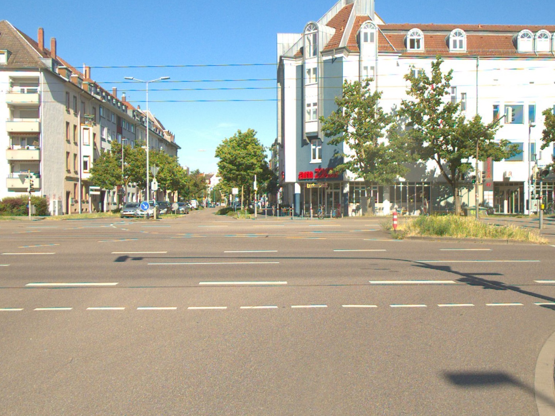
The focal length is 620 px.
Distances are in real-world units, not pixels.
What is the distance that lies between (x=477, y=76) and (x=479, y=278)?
49.0 m

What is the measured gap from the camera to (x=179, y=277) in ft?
38.3

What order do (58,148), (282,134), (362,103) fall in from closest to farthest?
(362,103)
(282,134)
(58,148)

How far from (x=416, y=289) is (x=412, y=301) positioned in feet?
3.94

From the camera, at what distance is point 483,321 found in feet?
24.5

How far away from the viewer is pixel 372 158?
144 feet

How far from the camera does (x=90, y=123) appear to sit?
77.0 meters

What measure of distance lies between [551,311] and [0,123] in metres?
63.3

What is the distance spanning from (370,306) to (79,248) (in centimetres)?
1251

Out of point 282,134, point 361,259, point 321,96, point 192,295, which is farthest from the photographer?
point 282,134

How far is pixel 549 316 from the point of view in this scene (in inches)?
306

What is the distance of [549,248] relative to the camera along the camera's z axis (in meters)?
17.1

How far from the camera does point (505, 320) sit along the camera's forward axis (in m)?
7.53

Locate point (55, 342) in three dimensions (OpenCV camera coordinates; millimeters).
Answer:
(-2321, 1341, 6600)

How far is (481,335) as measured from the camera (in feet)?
22.4

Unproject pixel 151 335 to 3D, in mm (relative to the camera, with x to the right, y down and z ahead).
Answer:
(-1387, 1339, 6927)

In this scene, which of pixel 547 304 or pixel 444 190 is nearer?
pixel 547 304

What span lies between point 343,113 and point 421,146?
9.38 meters

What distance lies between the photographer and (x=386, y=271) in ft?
40.2

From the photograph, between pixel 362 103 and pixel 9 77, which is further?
pixel 9 77

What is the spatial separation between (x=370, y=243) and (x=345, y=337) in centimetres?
1266

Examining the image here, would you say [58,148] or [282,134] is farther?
[58,148]

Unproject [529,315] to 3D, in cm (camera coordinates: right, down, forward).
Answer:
(323, 131, 791)
